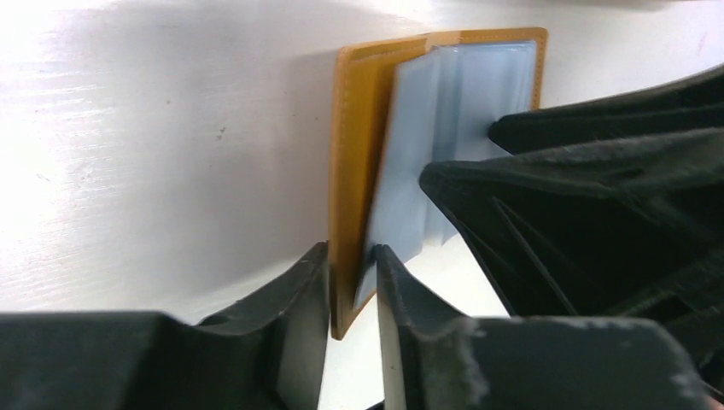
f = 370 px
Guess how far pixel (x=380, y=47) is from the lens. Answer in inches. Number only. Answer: 5.5
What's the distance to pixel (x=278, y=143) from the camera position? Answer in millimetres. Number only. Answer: 145
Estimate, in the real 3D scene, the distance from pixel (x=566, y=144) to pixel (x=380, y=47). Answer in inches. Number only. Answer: 3.7
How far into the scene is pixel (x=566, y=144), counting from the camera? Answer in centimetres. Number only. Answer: 16.4
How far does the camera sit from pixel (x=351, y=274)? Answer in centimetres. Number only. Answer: 14.9
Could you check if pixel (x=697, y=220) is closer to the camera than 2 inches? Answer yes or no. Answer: No.
